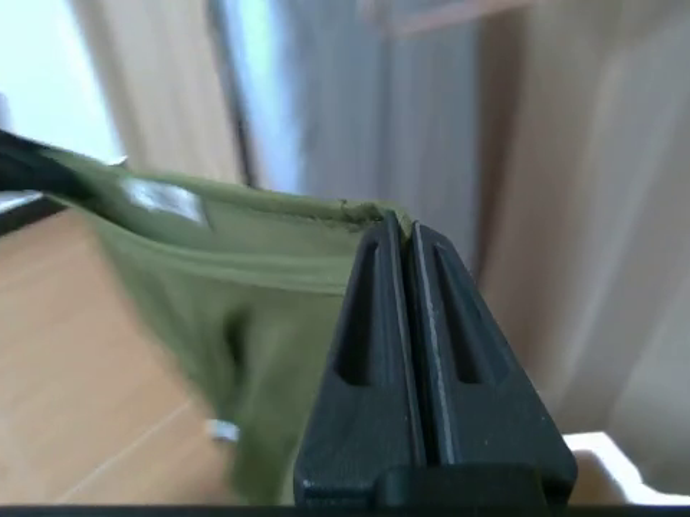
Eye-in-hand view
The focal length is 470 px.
Next: point x=672, y=395 or point x=595, y=56, which is closer to the camera?
point x=595, y=56
Guess how far point x=588, y=323 is from the lens.
75.2 centimetres
Does the camera see point x=541, y=28 from a shorter distance than point x=486, y=283? Return a boolean.
true
Give me the range from the camera to point x=687, y=101.
50.7 centimetres
What's the distance from my viewpoint to point x=118, y=329?
129.2 centimetres
Please determine how far apart point x=541, y=28 and point x=486, y=283 are.
43.9 centimetres
